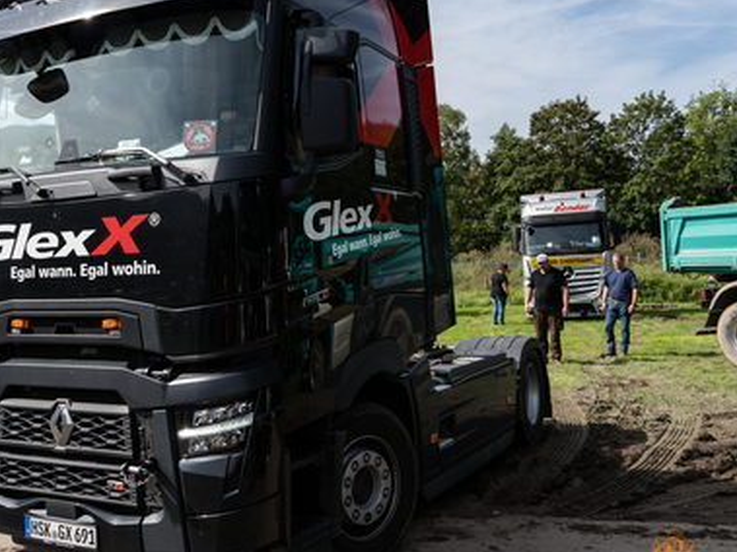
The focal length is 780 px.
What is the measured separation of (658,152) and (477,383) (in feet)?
197

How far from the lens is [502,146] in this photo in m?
64.6

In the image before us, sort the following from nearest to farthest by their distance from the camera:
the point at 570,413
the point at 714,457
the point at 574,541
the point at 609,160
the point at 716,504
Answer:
1. the point at 574,541
2. the point at 716,504
3. the point at 714,457
4. the point at 570,413
5. the point at 609,160

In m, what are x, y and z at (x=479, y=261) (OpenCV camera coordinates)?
(5.12, -0.74, 37.53)

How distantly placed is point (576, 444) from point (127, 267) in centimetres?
576

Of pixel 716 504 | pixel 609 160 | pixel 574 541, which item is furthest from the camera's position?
pixel 609 160

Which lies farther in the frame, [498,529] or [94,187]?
[498,529]

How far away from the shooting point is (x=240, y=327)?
3642 millimetres

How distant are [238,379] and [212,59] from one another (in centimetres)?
161

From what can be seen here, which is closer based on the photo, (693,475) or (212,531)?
(212,531)

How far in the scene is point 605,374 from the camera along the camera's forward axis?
1286cm

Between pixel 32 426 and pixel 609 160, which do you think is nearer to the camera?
pixel 32 426

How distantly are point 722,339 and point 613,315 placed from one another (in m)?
2.03

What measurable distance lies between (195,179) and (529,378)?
209 inches

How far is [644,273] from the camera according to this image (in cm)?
2814

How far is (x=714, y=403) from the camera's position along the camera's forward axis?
400 inches

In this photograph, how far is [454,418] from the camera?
19.3 feet

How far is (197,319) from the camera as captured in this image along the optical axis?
356 cm

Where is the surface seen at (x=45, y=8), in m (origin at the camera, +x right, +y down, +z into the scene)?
(-1.82, -1.51, 4.12)

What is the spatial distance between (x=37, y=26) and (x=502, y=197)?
2282 inches

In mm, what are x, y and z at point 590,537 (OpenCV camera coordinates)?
(1388, 1654, 5297)

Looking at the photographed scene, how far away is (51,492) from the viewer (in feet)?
12.6

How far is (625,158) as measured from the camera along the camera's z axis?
57719 millimetres
